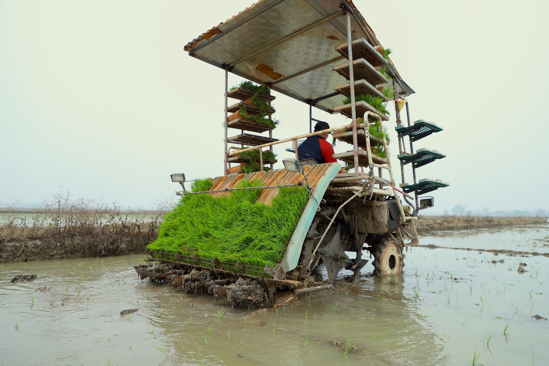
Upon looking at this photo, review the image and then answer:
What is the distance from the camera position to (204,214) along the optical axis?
16.7 ft

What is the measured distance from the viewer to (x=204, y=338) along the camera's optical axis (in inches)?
116

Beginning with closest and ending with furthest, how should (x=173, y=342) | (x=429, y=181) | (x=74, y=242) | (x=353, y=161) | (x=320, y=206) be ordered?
1. (x=173, y=342)
2. (x=320, y=206)
3. (x=353, y=161)
4. (x=429, y=181)
5. (x=74, y=242)

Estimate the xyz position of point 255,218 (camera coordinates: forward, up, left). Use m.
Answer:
(4.28, -0.48, 0.26)

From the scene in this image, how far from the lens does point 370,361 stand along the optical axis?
2.61 m

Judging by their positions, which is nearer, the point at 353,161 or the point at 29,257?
the point at 353,161

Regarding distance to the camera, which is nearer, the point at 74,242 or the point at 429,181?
the point at 429,181

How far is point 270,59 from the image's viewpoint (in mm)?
6758

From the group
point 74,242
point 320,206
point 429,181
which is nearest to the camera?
point 320,206

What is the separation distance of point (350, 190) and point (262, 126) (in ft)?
10.6

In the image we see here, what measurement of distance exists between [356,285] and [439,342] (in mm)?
2590

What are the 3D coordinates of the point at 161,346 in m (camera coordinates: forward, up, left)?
(2.77, -1.45, 1.01)

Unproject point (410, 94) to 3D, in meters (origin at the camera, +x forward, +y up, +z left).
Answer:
(7.93, 2.26, -3.46)

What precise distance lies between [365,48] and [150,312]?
16.4 ft

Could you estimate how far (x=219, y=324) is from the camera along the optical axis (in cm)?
337

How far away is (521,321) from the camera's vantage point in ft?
12.5

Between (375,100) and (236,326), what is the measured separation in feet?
13.5

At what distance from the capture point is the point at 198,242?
4.75 meters

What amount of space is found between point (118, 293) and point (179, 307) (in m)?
1.32

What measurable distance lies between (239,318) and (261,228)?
3.73 feet

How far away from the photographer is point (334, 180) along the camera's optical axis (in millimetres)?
4707

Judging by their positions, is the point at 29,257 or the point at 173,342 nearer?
the point at 173,342

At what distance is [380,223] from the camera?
5242 mm
